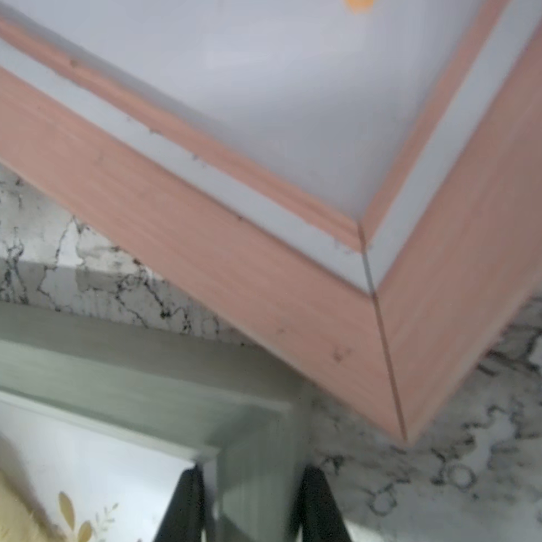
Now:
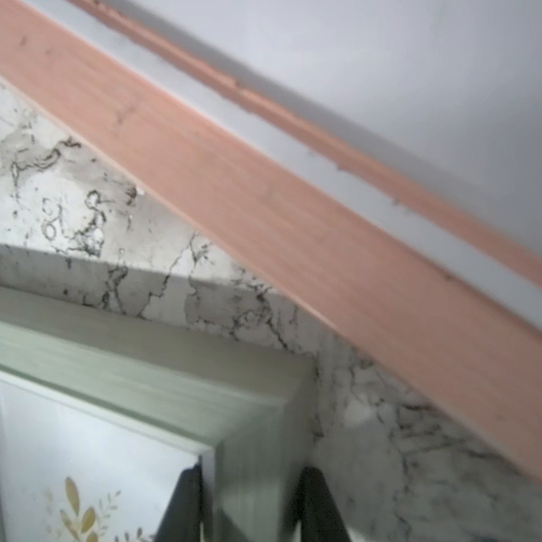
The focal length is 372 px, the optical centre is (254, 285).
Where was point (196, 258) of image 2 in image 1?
[80, 230]
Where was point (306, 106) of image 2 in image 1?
[138, 82]
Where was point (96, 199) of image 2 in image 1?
out of view
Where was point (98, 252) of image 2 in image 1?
out of view
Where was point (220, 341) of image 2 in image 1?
[105, 303]
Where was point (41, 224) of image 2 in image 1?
out of view
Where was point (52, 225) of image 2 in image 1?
out of view
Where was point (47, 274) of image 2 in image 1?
out of view
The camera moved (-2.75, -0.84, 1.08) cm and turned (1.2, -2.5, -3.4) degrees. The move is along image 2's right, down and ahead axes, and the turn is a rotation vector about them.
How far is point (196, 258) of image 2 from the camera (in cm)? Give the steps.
In image 1: (80, 230)
Lens distortion: small
Corrected for the turn = (80, 230) rotated by (-1.2, 2.5, 3.4) degrees = (103, 229)
Parallax in x = 103 - 196 = -93 px
Pixels from centre = 103 - 254 = -151 px
Depth = (focal length * move right - pixels from centre * move ahead) / parallax = (372 * (-2.75) - (-151) * 1.08) / (-93) = (-1023 - (-163.08)) / (-93) = -859.92 / (-93) = 9.2 cm
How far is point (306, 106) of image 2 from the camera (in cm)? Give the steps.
In image 1: (138, 82)
Lens distortion: small, but non-square pixels can throw off triangulation
Depth by eye ≈ 6.7 cm
